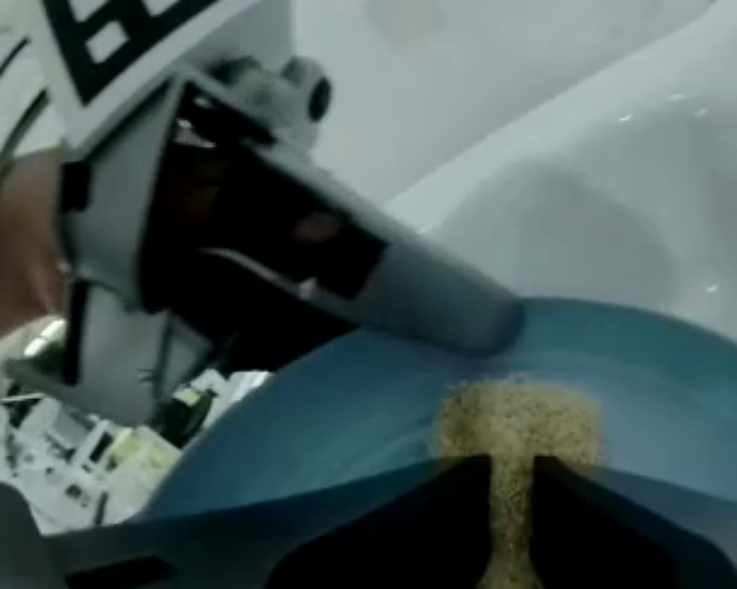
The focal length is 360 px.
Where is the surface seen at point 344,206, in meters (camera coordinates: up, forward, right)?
(0.023, 0.097, -0.007)

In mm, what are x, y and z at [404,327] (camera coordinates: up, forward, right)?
(-10, 111, 11)

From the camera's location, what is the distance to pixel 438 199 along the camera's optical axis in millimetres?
232

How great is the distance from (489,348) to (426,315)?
0.096 feet

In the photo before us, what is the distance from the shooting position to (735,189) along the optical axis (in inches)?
4.01

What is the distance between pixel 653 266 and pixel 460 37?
253mm

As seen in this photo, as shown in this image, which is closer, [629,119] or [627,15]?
[629,119]

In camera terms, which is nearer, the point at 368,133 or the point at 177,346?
the point at 177,346

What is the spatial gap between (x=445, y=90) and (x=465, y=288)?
26.5 centimetres

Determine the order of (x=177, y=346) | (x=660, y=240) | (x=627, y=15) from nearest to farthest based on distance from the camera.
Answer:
(x=177, y=346)
(x=660, y=240)
(x=627, y=15)

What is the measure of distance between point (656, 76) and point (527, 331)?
6.70 inches

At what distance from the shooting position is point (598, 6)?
0.697ft

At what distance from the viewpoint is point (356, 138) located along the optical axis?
350mm

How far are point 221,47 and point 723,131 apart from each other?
0.609ft

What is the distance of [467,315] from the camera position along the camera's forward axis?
0.367 ft

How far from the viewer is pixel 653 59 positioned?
0.156 m

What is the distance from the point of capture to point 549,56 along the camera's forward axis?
25.1 centimetres

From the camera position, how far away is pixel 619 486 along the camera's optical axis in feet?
0.215

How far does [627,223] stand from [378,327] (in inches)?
5.84

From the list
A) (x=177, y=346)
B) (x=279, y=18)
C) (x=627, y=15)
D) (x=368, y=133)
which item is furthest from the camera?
(x=368, y=133)

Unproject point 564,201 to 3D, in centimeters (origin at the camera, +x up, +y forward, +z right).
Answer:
(5.1, 17.1, 10.1)

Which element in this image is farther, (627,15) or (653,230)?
(627,15)

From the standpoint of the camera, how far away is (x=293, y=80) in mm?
124
